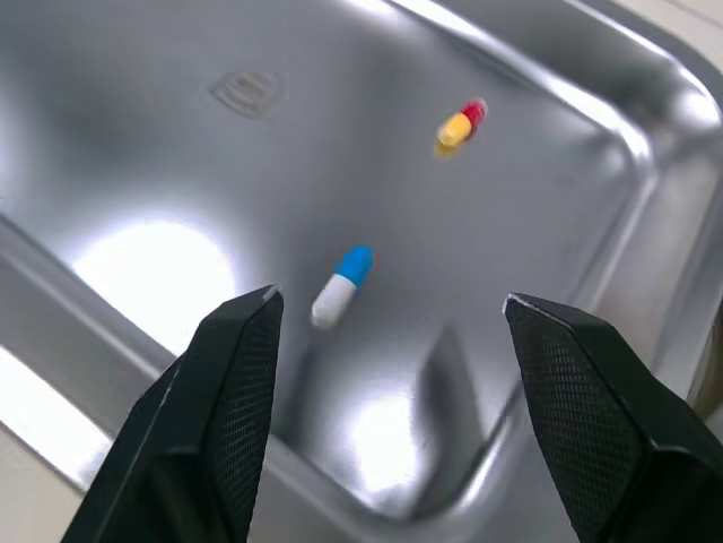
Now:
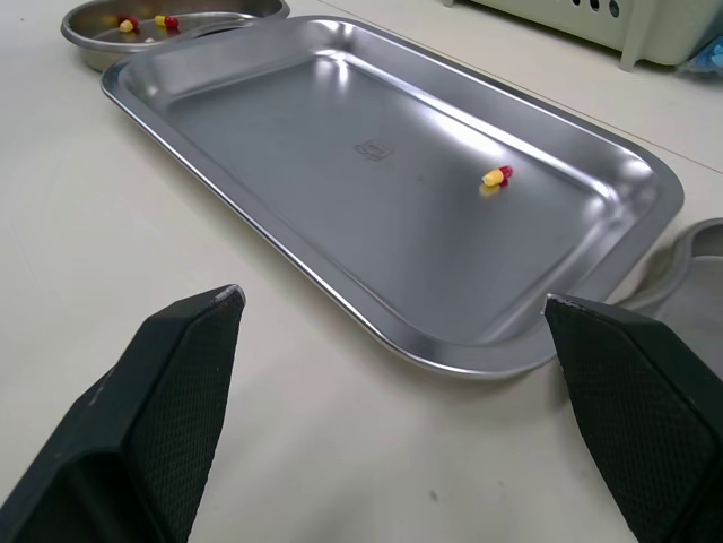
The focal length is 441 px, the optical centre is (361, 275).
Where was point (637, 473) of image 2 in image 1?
on the gripper
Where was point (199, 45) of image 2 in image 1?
out of view
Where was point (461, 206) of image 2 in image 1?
[410, 199]
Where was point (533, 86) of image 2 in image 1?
out of view
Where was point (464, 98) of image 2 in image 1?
out of view
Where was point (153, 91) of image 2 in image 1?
out of view
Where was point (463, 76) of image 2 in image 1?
out of view
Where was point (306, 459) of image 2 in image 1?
out of view
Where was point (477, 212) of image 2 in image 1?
[436, 207]
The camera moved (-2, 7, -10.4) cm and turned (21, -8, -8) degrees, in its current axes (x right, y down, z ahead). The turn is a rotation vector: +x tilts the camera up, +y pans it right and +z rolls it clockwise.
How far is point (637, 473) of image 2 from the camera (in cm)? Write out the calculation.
In image 1: it moves with the camera, so can't triangulate
Depth by eye ≈ 7.0 cm
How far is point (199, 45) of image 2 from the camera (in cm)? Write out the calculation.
In image 1: out of view, so can't triangulate
Depth by eye ≈ 30.4 cm
